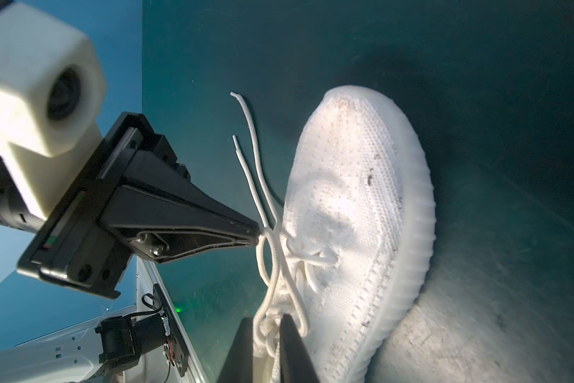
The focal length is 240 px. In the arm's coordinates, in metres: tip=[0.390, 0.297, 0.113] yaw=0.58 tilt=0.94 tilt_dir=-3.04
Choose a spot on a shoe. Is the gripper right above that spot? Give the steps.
Shoe: pixel (352, 237)
Going straight down, the gripper lands at: (349, 279)
Gap right in the image ≈ 0.002 m
Gap up in the image ≈ 0.024 m
Image right, in the arm's axes = (cos(yaw), sin(yaw)) = (cos(0.58), sin(0.58)) = (0.836, 0.548)
Image up, in the arm's axes = (-sin(yaw), cos(yaw)) = (-0.548, 0.836)
Move = gap right × image right + gap up × image up = 0.002 × (0.836, 0.548) + 0.024 × (-0.548, 0.836) = (-0.011, 0.021) m
Target = tip + move = (0.390, 0.297) + (-0.011, 0.021) = (0.379, 0.318) m
Length of the move = √((-0.011)² + 0.021²) = 0.024 m
Lined up (within 0.02 m)? 0.024 ≥ 0.02, so no
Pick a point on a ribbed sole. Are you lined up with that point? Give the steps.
Ribbed sole: pixel (418, 236)
Going straight down, the gripper lands at: (349, 279)
Gap right in the image ≈ 0.030 m
Gap up in the image ≈ 0.027 m
Image right, in the arm's axes = (cos(yaw), sin(yaw)) = (cos(0.58), sin(0.58)) = (0.836, 0.548)
Image up, in the arm's axes = (-sin(yaw), cos(yaw)) = (-0.548, 0.836)
Move = gap right × image right + gap up × image up = 0.030 × (0.836, 0.548) + 0.027 × (-0.548, 0.836) = (0.010, 0.039) m
Target = tip + move = (0.390, 0.297) + (0.010, 0.039) = (0.400, 0.336) m
Length of the move = √(0.010² + 0.039²) = 0.040 m
Lined up (within 0.02 m)? 0.040 ≥ 0.02, so no
